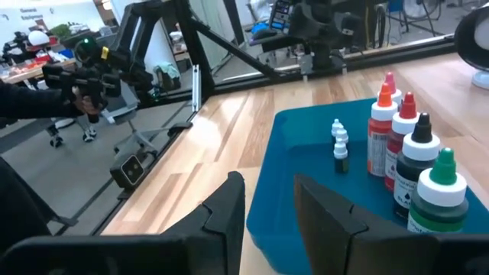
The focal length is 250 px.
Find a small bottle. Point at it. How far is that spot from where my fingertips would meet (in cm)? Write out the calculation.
Where the fingertips would meet: at (269, 180), depth ≈ 10.9 cm
Small bottle: at (340, 152), depth ≈ 33.6 cm
Forward = object depth - fingertip depth = 33.6 - 10.9 = 22.7 cm
Right of the fingertips ≈ 11.8 cm
Down from the fingertips ≈ 0.0 cm
Total distance = √(forward² + right² + down²) = √(22.7² + 11.8² + 0.0²) = 25.6 cm
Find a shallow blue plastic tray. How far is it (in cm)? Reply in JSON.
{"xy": [299, 150], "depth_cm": 42.7}
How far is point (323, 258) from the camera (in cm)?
7.4
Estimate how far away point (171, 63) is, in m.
4.27
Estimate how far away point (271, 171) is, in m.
0.33
